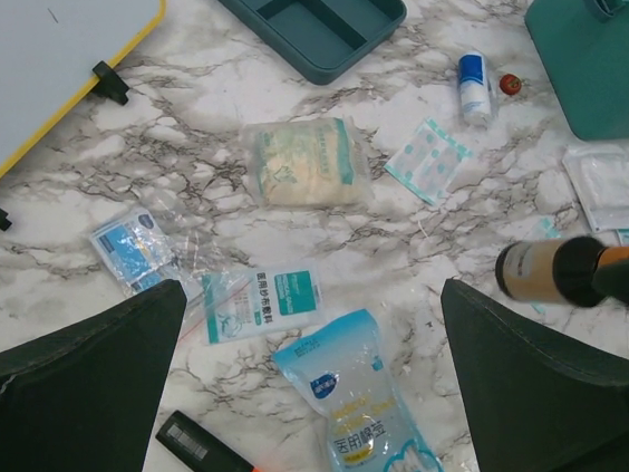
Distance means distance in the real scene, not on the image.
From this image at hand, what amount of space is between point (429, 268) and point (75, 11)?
38.4 centimetres

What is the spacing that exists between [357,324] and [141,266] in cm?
18.5

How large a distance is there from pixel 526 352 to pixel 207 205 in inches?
13.74

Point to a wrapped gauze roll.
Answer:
(303,162)

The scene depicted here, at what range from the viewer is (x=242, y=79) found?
0.45 m

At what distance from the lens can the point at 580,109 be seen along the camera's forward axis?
49.8 centimetres

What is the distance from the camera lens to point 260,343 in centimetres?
37.0

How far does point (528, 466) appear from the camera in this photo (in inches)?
3.36

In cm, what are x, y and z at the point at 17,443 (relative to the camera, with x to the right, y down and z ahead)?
(-4.9, 3.4, 7.3)

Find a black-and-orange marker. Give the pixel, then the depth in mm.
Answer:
(212,458), 321 mm

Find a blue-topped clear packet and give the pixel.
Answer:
(357,407)

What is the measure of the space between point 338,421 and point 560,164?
38.8cm

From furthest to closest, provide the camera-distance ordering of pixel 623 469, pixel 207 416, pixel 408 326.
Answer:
pixel 408 326, pixel 207 416, pixel 623 469

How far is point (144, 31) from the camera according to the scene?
417mm

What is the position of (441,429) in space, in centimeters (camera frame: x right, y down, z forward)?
(10.9, 16.7, 37.2)

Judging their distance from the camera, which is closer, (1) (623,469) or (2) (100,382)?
(1) (623,469)

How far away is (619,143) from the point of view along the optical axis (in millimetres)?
528

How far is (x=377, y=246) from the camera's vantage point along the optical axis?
1.374ft

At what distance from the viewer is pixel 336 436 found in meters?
0.33

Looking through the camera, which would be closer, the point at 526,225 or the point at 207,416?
the point at 207,416
